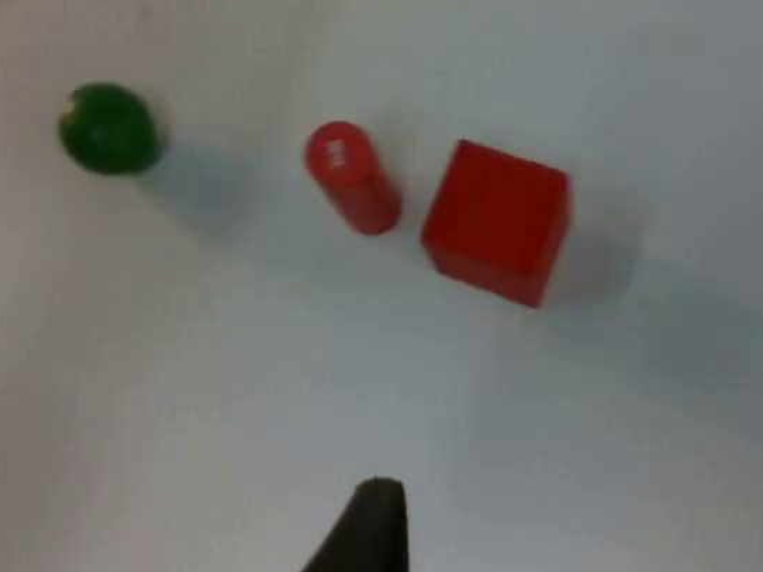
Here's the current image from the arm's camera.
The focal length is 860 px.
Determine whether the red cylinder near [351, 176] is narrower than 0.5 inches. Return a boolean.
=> False
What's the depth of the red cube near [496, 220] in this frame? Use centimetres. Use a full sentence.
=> The depth of the red cube near [496, 220] is 34 centimetres.
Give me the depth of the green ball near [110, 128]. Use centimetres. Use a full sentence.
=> Seen from the camera, the green ball near [110, 128] lies at a depth of 38 centimetres.
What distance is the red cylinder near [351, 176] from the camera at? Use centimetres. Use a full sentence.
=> Seen from the camera, the red cylinder near [351, 176] lies at a depth of 34 centimetres.
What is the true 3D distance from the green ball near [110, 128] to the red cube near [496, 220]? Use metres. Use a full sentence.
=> The straight-line distance between the green ball near [110, 128] and the red cube near [496, 220] is 0.18 metres.
